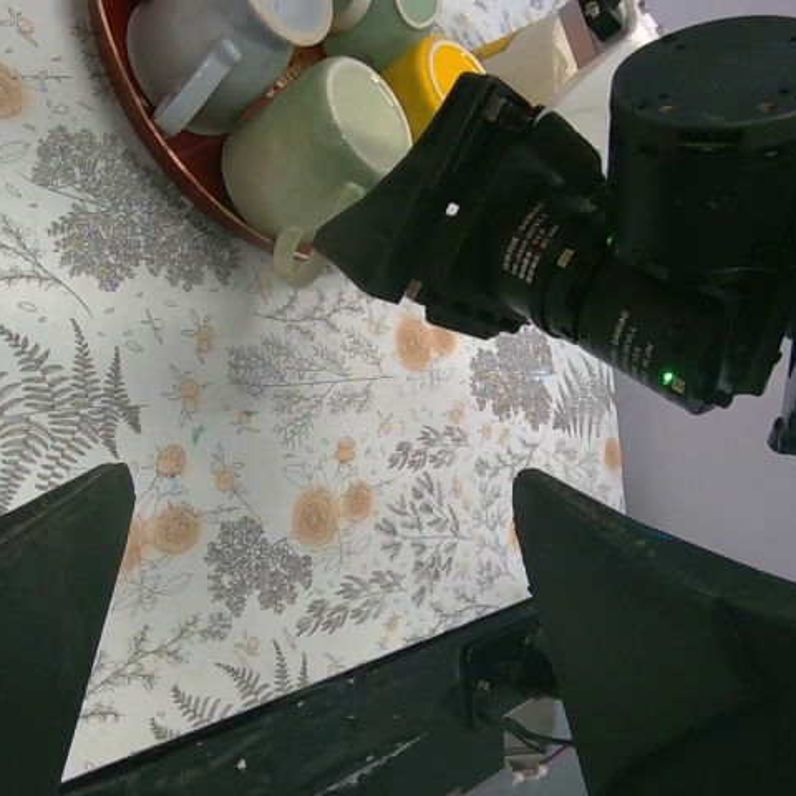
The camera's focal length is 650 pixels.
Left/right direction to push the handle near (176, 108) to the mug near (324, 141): right.
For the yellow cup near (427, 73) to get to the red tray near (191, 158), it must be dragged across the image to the left.
